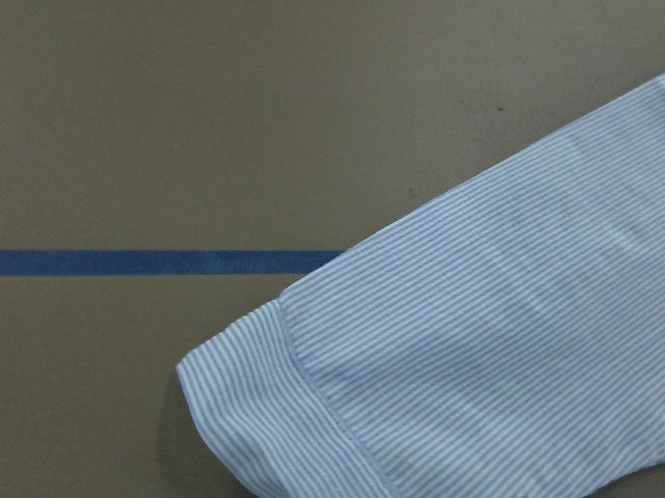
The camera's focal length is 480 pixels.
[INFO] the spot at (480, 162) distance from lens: 0.228 m
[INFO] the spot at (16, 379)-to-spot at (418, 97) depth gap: 0.071 m
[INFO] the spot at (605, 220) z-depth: 0.229 m
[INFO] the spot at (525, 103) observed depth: 0.245 m
